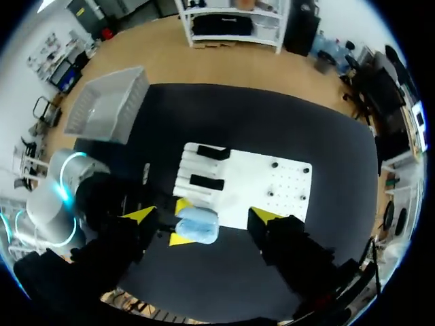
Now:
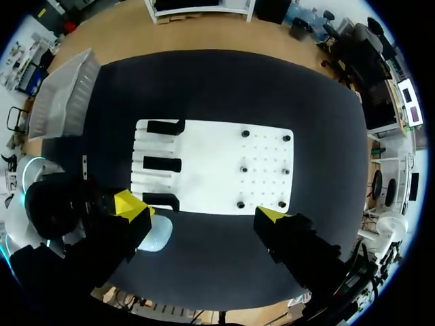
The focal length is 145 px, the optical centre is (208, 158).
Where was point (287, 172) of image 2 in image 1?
[304, 198]
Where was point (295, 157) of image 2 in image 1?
[312, 187]
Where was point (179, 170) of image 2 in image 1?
[221, 189]
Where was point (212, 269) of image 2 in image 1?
[230, 280]
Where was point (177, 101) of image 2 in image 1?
[222, 132]
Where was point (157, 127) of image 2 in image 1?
[205, 151]
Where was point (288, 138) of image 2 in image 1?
[307, 170]
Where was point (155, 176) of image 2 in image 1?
[196, 192]
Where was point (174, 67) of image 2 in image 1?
[219, 101]
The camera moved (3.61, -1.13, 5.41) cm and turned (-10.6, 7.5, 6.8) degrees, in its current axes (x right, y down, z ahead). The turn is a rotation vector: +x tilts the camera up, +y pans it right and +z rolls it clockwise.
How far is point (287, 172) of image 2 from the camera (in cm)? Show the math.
In image 1: (304, 198)
Lens distortion: too large to triangulate
Depth by eye: about 22.8 cm
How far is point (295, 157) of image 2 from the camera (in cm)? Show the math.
In image 1: (312, 187)
Lens distortion: too large to triangulate
Depth by eye: about 24.2 cm
